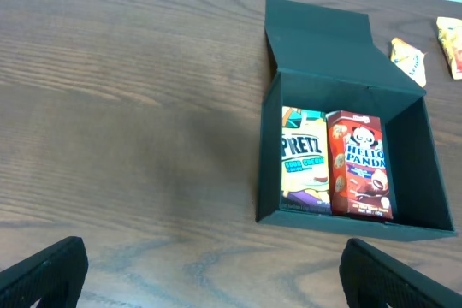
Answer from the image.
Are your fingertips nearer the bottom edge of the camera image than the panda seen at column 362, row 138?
Yes.

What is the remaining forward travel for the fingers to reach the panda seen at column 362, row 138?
Around 26.2 centimetres forward.

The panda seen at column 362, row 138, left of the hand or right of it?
That's right.

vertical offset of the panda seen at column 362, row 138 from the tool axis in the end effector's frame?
It's 6.7 centimetres down in the gripper's frame.

